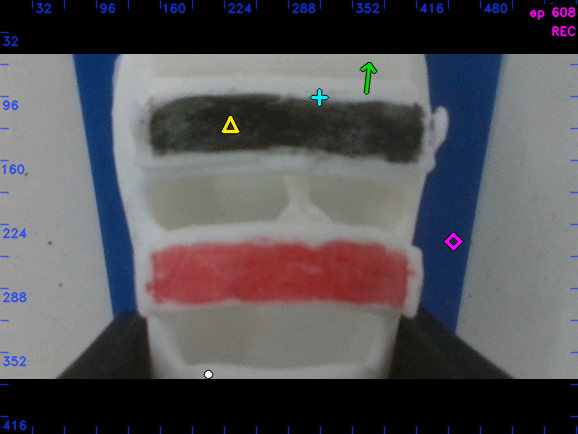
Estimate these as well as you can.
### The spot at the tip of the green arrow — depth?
roughly 3.6 inches

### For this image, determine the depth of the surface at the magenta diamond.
roughly 6.4 inches

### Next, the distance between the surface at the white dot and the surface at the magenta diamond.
roughly 3.8 inches

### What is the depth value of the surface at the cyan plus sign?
roughly 3.4 inches

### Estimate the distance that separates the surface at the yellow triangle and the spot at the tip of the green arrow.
roughly 1.0 inches

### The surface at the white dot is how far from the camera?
roughly 3.5 inches

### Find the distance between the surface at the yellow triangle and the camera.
roughly 3.3 inches

